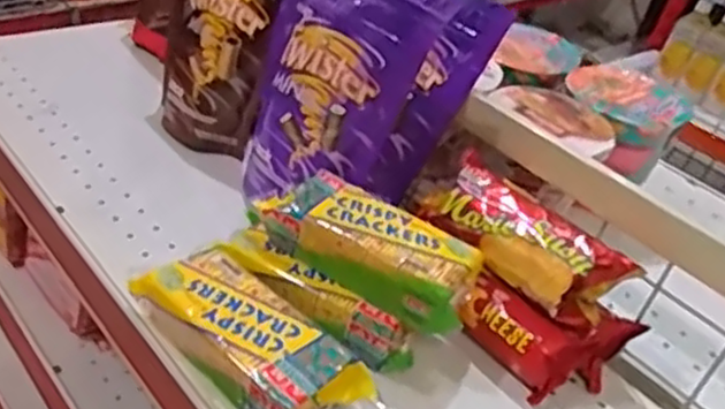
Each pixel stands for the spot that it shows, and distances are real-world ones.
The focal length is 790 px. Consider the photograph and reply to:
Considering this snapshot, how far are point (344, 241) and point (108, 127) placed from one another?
525 mm

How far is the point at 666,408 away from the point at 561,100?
269mm

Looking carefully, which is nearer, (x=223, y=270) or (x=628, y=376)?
(x=223, y=270)

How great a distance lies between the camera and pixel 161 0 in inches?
33.56

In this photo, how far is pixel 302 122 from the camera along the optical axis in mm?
655

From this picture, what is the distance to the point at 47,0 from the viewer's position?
179.0 cm

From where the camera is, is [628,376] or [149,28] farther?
[149,28]

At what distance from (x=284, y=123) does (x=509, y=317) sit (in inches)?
9.17

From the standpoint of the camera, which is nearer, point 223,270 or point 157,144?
point 223,270

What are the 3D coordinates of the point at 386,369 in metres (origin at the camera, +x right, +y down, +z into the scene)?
(0.013, 0.115, 0.572)

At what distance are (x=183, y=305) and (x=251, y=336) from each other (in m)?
0.050

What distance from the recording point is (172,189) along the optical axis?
3.493 feet

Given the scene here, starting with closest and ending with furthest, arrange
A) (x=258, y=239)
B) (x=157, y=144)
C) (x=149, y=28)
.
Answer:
1. (x=258, y=239)
2. (x=149, y=28)
3. (x=157, y=144)

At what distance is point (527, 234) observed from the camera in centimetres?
59.1

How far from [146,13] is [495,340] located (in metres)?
0.528

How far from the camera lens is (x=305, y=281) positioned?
1.901 ft

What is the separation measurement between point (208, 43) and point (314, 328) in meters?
0.307

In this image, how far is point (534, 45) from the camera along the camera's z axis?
84.0 centimetres

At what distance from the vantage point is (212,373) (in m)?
0.511

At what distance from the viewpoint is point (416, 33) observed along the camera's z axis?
1.963 feet

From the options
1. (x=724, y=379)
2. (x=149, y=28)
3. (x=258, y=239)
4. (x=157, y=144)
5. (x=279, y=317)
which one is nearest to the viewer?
(x=279, y=317)

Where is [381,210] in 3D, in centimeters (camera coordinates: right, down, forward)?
(1.1, 0.4, 60.4)

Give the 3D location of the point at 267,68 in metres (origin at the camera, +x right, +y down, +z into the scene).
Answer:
(-0.085, -0.121, 0.690)
